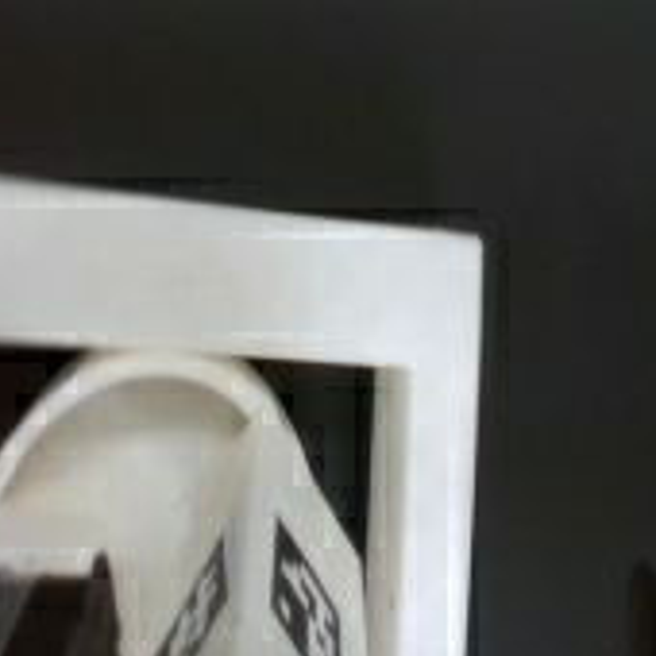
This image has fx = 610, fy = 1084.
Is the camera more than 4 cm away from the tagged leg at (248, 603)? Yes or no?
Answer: Yes
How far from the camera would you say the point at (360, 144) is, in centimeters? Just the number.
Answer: 18.3
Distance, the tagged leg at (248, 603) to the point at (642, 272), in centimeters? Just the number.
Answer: 16.4
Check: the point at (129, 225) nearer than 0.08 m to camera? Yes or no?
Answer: No
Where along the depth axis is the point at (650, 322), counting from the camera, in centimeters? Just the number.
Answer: 21.1
